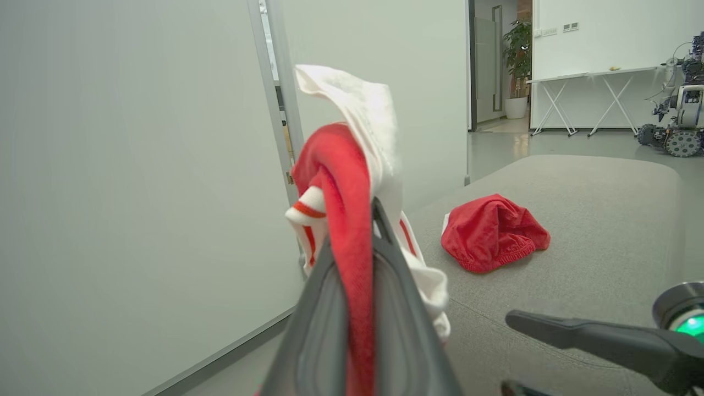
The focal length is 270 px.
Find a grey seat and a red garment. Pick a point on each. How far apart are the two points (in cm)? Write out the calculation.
Grey seat: at (605, 201), depth ≈ 63.2 cm
Red garment: at (495, 234), depth ≈ 43.1 cm
Offset across the image ≈ 38.6 cm
Depth offset = 63.2 - 43.1 = 20.1 cm
Distance = sqrt(offset across the image^2 + depth offset^2) = sqrt(38.6^2 + 20.1^2) = 43.5 cm
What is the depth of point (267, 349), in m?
0.78
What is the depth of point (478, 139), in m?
3.70
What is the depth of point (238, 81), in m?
0.66
